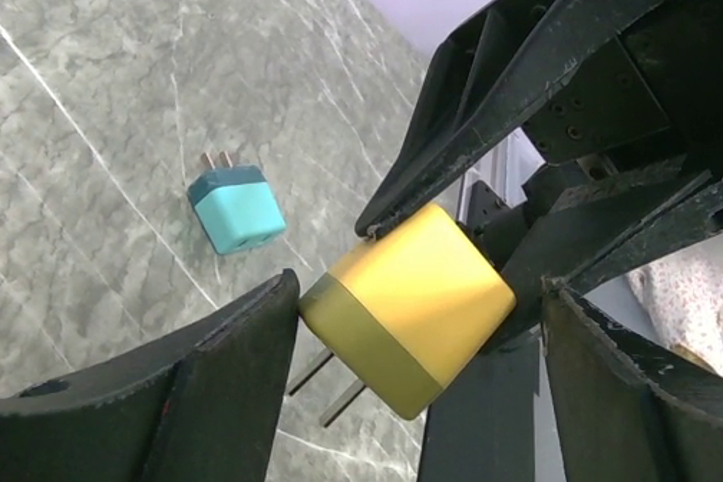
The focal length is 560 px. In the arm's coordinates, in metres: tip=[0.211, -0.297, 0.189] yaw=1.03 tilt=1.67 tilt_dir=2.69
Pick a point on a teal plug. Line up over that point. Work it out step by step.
Teal plug: pixel (237, 208)
Going straight down, the gripper lands at: (132, 479)
Error right in the image ≈ -0.011 m (measured in the arm's xy plane; from this camera angle, the point appears right of the landing spot)
Error up in the image ≈ 0.141 m
Image right, in the arm's axes = (cos(yaw), sin(yaw)) = (cos(1.03), sin(1.03)) = (0.515, 0.857)
Image up, in the arm's axes = (-sin(yaw), cos(yaw)) = (-0.857, 0.515)
Move = error right × image right + error up × image up = -0.011 × (0.515, 0.857) + 0.141 × (-0.857, 0.515) = (-0.127, 0.063) m
Goal = tip + move = (0.211, -0.297) + (-0.127, 0.063) = (0.084, -0.234) m
Distance to move = √((-0.127)² + 0.063²) = 0.142 m
Lined up before the move (within 0.02 m)? 0.142 ≥ 0.02, so no
